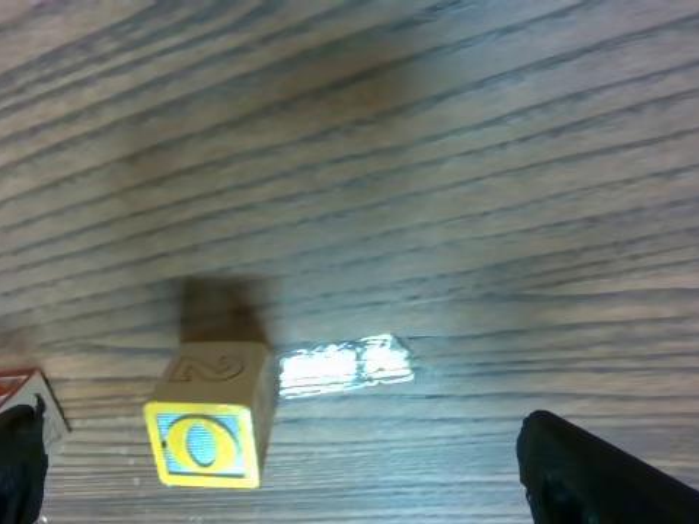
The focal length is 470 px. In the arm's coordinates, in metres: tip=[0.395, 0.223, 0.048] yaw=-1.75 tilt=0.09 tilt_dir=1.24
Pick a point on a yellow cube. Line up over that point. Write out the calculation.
Yellow cube: at (211, 405)
Going straight down, the gripper lands at: (309, 305)
Offset right in the image ≈ -0.023 m
Offset up in the image ≈ -0.016 m
Image right, in the arm's axes = (cos(yaw), sin(yaw)) = (cos(-1.75), sin(-1.75)) = (-0.178, -0.984)
Image up, in the arm's axes = (-sin(yaw), cos(yaw)) = (0.984, -0.178)
Move = offset right × image right + offset up × image up = -0.023 × (-0.178, -0.984) + (-0.016) × (0.984, -0.178) = (-0.012, 0.025) m
Target = tip + move = (0.395, 0.223) + (-0.012, 0.025) = (0.383, 0.248) m
Distance to move = √((-0.012)² + 0.025²) = 0.028 m
Already lined up (within 0.02 m)? 0.028 ≥ 0.02, so no
